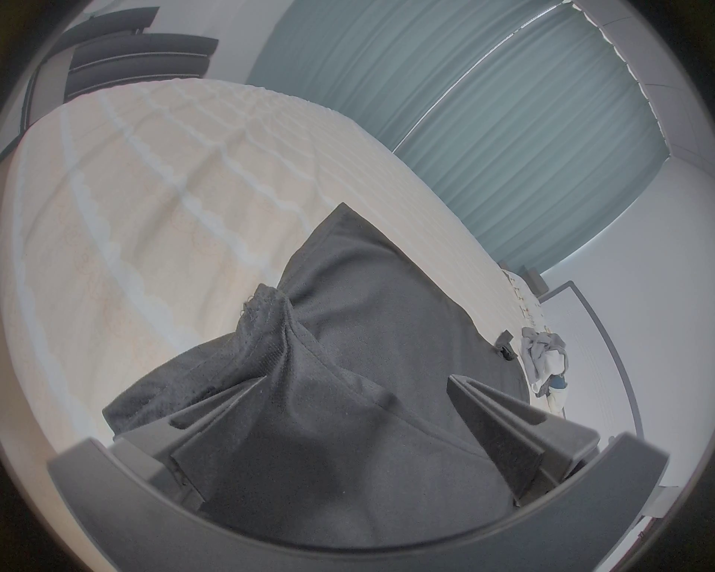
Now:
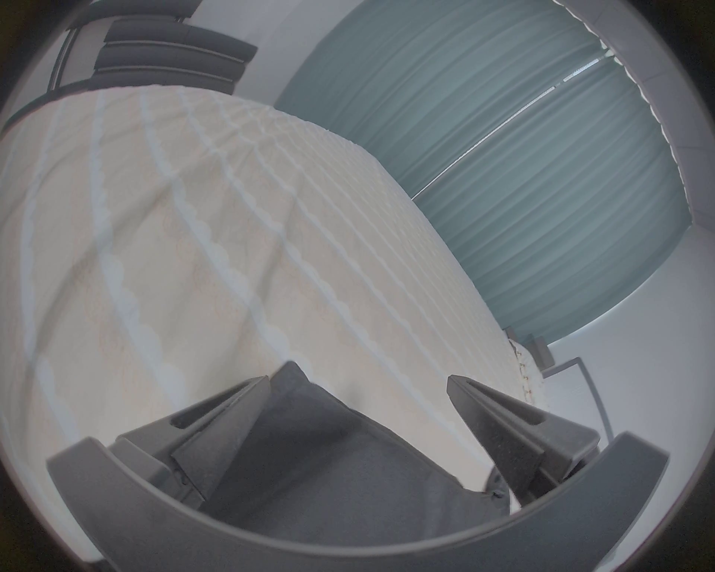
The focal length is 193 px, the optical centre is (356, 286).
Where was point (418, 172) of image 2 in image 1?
[395, 127]
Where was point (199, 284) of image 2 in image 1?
[284, 171]
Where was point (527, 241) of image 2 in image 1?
[505, 179]
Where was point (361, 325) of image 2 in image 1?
[373, 206]
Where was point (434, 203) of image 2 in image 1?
[414, 154]
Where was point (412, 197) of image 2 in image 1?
[393, 151]
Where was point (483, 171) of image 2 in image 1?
[456, 118]
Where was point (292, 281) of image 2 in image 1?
[329, 179]
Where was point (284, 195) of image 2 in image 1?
[305, 140]
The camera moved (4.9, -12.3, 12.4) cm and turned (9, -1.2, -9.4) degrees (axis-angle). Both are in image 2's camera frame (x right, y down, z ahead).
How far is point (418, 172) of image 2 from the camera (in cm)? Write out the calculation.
Same point in image 1: (395, 127)
Lens distortion: too large to triangulate
Depth by eye: about 125.2 cm
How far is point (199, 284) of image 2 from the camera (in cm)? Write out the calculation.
Same point in image 1: (284, 171)
Lens distortion: too large to triangulate
Depth by eye: about 11.7 cm
